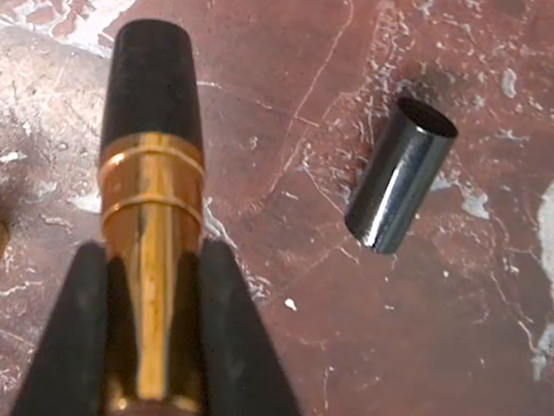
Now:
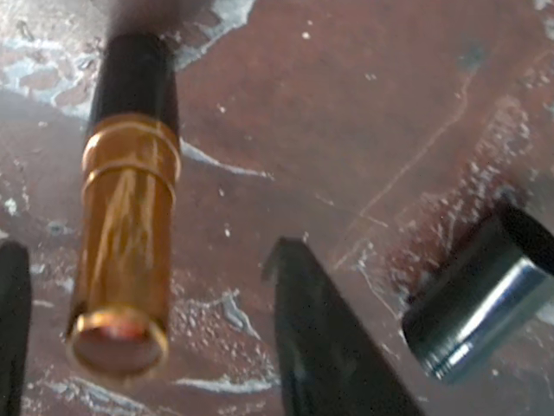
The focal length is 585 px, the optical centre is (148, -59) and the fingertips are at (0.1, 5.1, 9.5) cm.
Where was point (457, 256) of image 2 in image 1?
[378, 148]
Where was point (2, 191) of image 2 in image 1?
[19, 115]
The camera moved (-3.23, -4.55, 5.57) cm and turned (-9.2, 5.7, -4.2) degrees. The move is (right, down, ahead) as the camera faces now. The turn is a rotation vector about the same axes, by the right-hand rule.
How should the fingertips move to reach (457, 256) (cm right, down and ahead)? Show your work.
Match in image 1: (378, 148)
Lens distortion: small
Corrected for the turn = (378, 148) rotated by (9.2, -5.7, 4.2) degrees = (294, 55)
Disparity in y = 55 − 256 = -201 px
Pixels from centre = 55 − (-59) = 114 px
Depth = (focal length × move down − pixels from centre × move ahead) / disparity = (585 × (-4.55) − 114 × 5.57) / (-201) = (-2661.75 − 634.98) / (-201) = -3296.73 / (-201) = 16.4 cm
Right of the camera ≈ 8.7 cm
Down from the camera ≈ 8.3 cm
From the fingertips = (right, down, depth) − fingertips = (8.7, 8.3, 16.4) − (0.1, 5.1, 9.5) = (8.6, 3.2, 6.9) cm
If I closed now, would that point be between the fingertips? no
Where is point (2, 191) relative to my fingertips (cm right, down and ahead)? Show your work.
Match in image 1: (19, 115)
Lens distortion: small
Corrected for the turn = (19, 115) rotated by (9.2, -5.7, 4.2) degrees = (-47, 8)
Disparity in y = 8 − 191 = -183 px
Pixels from centre = 8 − (-59) = 67 px
Depth = (focal length × move down − pixels from centre × move ahead) / disparity = (585 × (-4.55) − 67 × 5.57) / (-183) = (-2661.75 − 373.19) / (-183) = -3034.94 / (-183) = 16.6 cm
Right of the camera ≈ -4.1 cm
Down from the camera ≈ 6.6 cm
From the fingertips = (right, down, depth) − fingertips = (-4.1, 6.6, 16.6) − (0.1, 5.1, 9.5) = (-4.2, 1.5, 7.1) cm
If I closed now, would that point be between the fingertips? no
